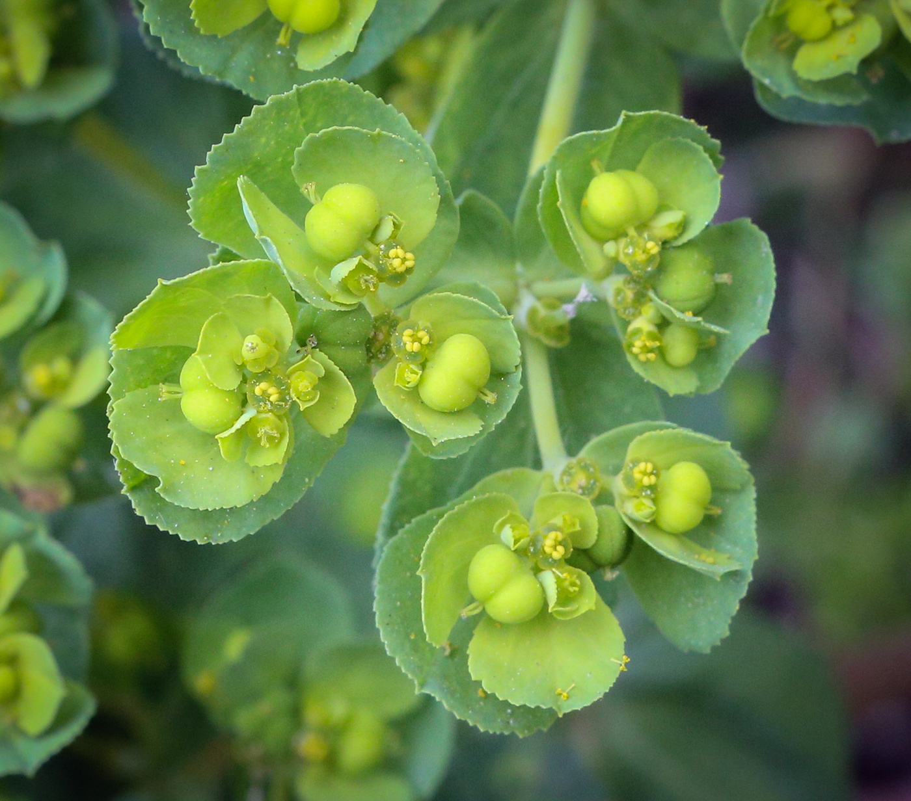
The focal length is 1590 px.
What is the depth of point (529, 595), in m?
0.063
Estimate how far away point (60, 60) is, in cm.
8.8
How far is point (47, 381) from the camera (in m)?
0.078
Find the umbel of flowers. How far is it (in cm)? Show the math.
Position in the image: (566, 562)
Edge pixels: (388, 644), (751, 489)
Apparent size = sqrt((751 - 388)^2 + (644 - 489)^2) = 395 px
Actual size: about 1.6 cm
Distance = focal length * actual size / apparent size = 1590 * 1.6 / 395 = 6.4 cm
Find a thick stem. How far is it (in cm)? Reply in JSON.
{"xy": [544, 405], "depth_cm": 6.9}
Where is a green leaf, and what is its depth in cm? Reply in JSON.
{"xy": [280, 162], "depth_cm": 6.5}
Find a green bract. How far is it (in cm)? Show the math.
Position in the image: (224, 400)
Edge pixels: (194, 537), (254, 261)
Apparent size = sqrt((254 - 194)^2 + (537 - 261)^2) = 282 px
Actual size: about 1.1 cm
Distance = focal length * actual size / apparent size = 1590 * 1.1 / 282 = 6.2 cm
